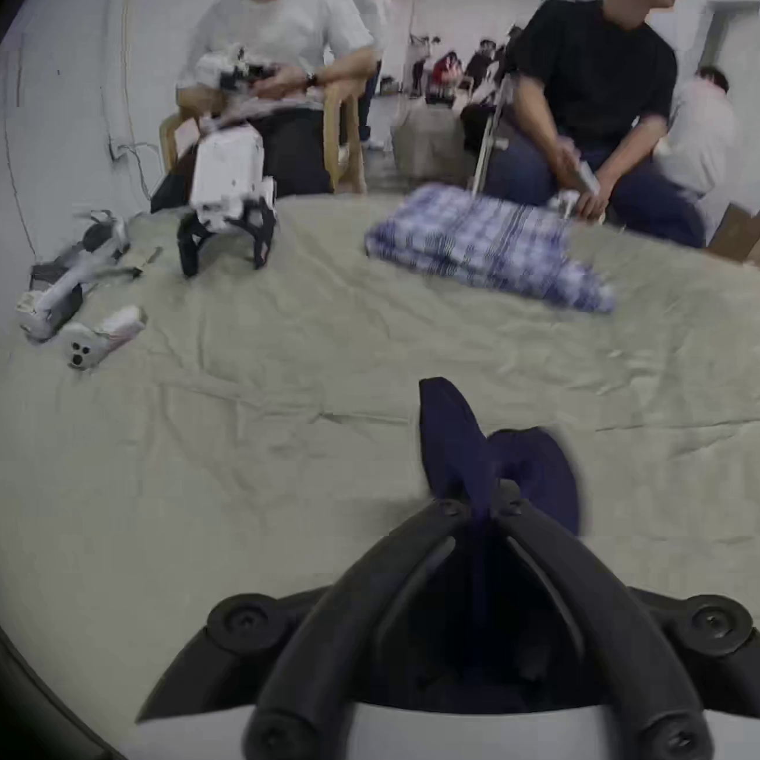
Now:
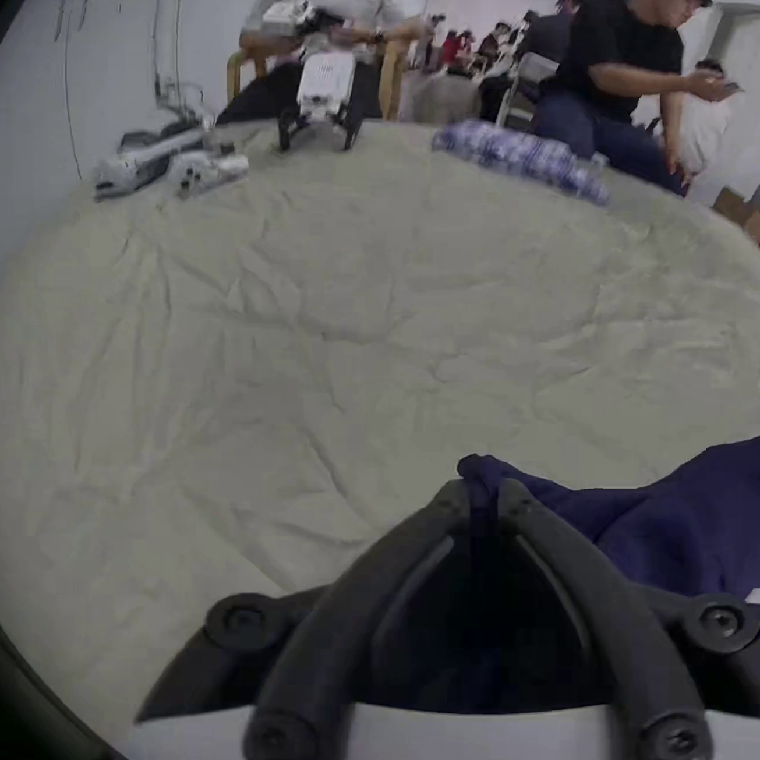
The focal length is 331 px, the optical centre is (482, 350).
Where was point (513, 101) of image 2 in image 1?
[497, 131]
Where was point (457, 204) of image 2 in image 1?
[377, 396]
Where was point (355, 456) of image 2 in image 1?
out of view
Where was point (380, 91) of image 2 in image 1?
[325, 150]
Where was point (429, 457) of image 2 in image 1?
out of view
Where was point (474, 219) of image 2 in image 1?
[399, 434]
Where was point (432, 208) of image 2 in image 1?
[336, 418]
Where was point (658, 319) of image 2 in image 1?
[665, 574]
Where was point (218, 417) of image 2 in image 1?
out of view
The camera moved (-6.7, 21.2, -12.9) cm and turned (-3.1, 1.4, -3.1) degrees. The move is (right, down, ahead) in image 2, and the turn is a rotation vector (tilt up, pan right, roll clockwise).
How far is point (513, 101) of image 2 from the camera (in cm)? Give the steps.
Same point in image 1: (497, 131)
Lens distortion: too large to triangulate
Estimated depth ~ 142.6 cm
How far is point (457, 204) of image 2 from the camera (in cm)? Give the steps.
Same point in image 1: (377, 396)
Lens distortion: too large to triangulate
Estimated depth ~ 40.6 cm
